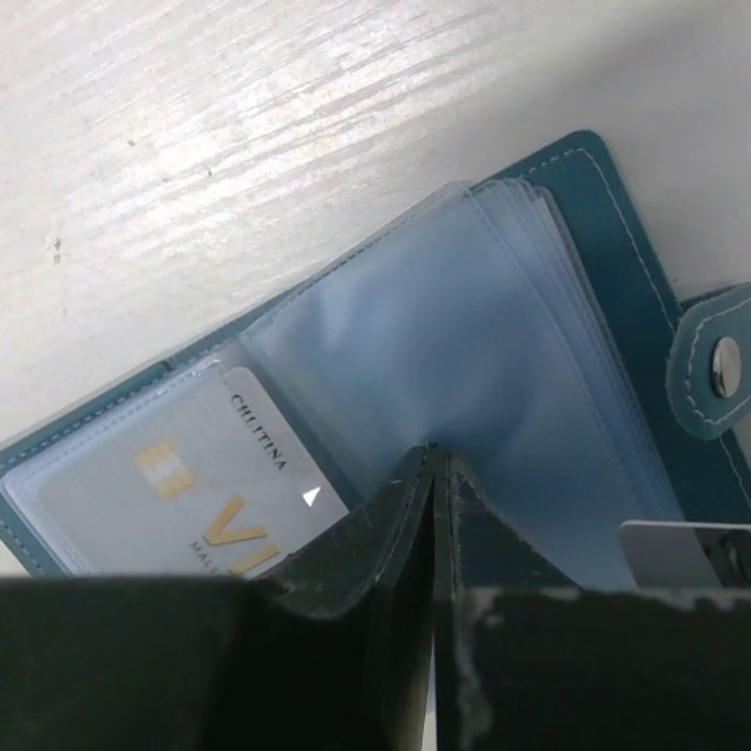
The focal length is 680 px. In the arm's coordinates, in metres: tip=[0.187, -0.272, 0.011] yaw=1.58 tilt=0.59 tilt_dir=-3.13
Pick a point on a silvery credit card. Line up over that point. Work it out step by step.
Silvery credit card: at (182, 488)
Where the gripper would land: (440, 450)
Offset right in the picture ≈ -0.053 m
Offset up in the picture ≈ -0.002 m
Picture right, in the arm's axes = (cos(yaw), sin(yaw)) = (cos(1.58), sin(1.58)) = (-0.009, 1.000)
Picture up, in the arm's axes = (-sin(yaw), cos(yaw)) = (-1.000, -0.009)
Move = offset right × picture right + offset up × picture up = -0.053 × (-0.009, 1.000) + (-0.002) × (-1.000, -0.009) = (0.002, -0.053) m
Target = tip + move = (0.187, -0.272) + (0.002, -0.053) = (0.189, -0.325) m
Distance to move = √(0.002² + (-0.053)²) = 0.053 m
Lined up already (within 0.02 m)? 0.053 ≥ 0.02, so no
